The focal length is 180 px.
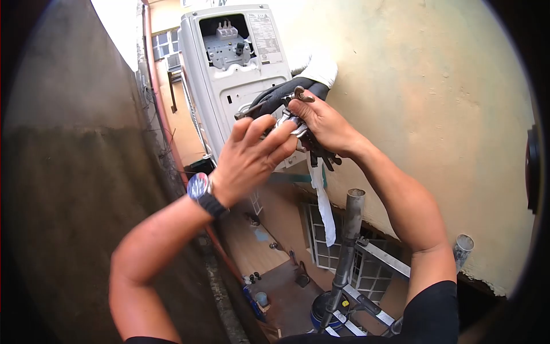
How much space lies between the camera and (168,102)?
2110mm

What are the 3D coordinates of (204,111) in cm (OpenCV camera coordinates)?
(-13.4, -11.7, 32.7)

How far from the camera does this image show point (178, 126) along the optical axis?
2173mm

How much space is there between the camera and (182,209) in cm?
23.0

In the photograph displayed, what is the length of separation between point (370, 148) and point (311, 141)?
11.7cm

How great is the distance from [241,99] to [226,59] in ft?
0.314

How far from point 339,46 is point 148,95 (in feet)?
7.755

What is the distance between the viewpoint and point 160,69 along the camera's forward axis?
1.957 meters

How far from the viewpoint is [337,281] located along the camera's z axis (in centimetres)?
63.0

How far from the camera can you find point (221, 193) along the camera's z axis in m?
0.255

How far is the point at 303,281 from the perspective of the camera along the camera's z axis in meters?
3.137

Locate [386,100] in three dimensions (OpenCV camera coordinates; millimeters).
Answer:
(270, -161, 323)

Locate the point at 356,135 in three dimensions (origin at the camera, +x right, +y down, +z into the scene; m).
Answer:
(0.130, -0.051, 0.241)

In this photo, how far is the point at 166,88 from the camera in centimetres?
203.8

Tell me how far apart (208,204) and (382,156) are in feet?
0.876

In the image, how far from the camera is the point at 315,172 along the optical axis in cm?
42.1
